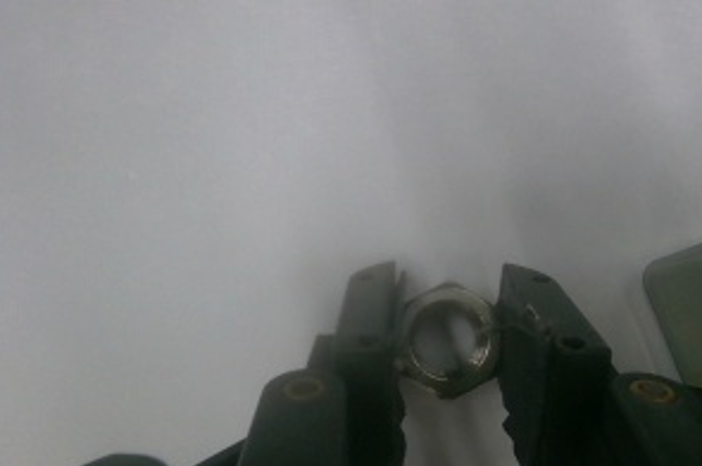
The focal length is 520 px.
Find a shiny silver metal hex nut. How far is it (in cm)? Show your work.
Pixel: (448, 350)
Endpoints: (445, 395), (453, 284)
Span in pixels = sqrt((453 - 445)^2 + (395 - 284)^2) = 111 px
Physical span: about 2.0 cm
Distance from the camera = focal length * physical span / span in pixels = 520 * 2.0 / 111 = 9.4 cm
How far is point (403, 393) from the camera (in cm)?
9.6
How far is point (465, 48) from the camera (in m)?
0.12
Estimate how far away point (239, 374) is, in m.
0.11
